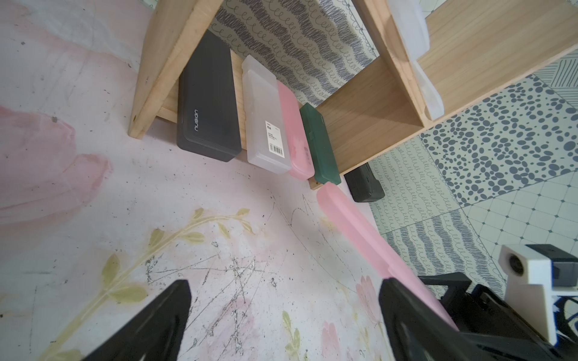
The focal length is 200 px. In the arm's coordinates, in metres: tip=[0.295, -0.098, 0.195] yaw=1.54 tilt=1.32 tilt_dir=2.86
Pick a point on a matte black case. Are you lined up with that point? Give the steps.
Matte black case: pixel (206, 103)
Spot straight below the gripper: (155, 333)
Offset right in the picture ≈ -0.055 m (as if seen from straight overhead; perspective puts the point's pixel right of the landing spot)
Offset up in the picture ≈ 0.194 m
Picture right, in the arm's axes = (cos(yaw), sin(yaw)) = (cos(1.54), sin(1.54)) = (0.031, 1.000)
Picture up, in the arm's axes = (-sin(yaw), cos(yaw)) = (-1.000, 0.031)
Move = offset right · picture right + offset up · picture up = -0.055 · (0.031, 1.000) + 0.194 · (-1.000, 0.031) = (-0.196, -0.049) m
Target = tip + move = (0.295, -0.098) + (-0.196, -0.049) = (0.099, -0.147) m
Length of the move = √((-0.196)² + (-0.049)²) = 0.202 m
Lined up (within 0.02 m)? 0.202 ≥ 0.02, so no
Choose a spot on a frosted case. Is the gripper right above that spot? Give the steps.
Frosted case: pixel (265, 125)
Spot straight below the gripper: (155, 333)
Offset right in the picture ≈ 0.031 m
Offset up in the picture ≈ 0.240 m
Picture right, in the arm's axes = (cos(yaw), sin(yaw)) = (cos(1.54), sin(1.54)) = (0.031, 1.000)
Picture up, in the arm's axes = (-sin(yaw), cos(yaw)) = (-1.000, 0.031)
Move = offset right · picture right + offset up · picture up = 0.031 · (0.031, 1.000) + 0.240 · (-1.000, 0.031) = (-0.239, 0.038) m
Target = tip + move = (0.295, -0.098) + (-0.239, 0.038) = (0.056, -0.060) m
Length of the move = √((-0.239)² + 0.038²) = 0.242 m
Lined up (within 0.02 m)? 0.242 ≥ 0.02, so no
